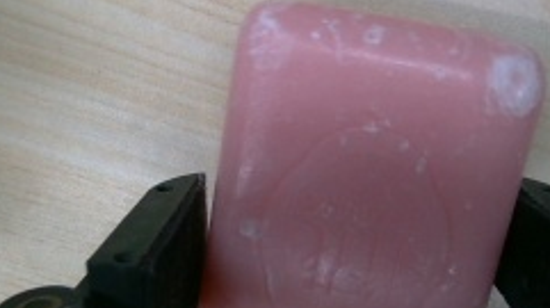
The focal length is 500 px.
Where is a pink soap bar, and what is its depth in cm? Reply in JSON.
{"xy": [370, 213], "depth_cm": 7.3}
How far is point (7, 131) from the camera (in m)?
0.118
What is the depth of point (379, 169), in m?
0.072
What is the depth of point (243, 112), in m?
0.073
